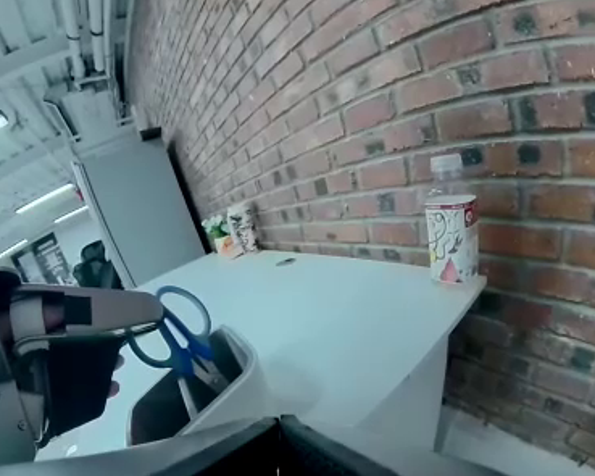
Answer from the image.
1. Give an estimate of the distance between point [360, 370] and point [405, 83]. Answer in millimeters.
429
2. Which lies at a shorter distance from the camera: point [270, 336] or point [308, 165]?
point [270, 336]
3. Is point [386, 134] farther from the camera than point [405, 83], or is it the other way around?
point [386, 134]
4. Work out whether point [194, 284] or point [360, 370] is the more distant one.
point [194, 284]
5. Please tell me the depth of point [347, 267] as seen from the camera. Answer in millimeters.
511
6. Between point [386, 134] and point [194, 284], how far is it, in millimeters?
680
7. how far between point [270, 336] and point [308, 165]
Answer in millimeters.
436
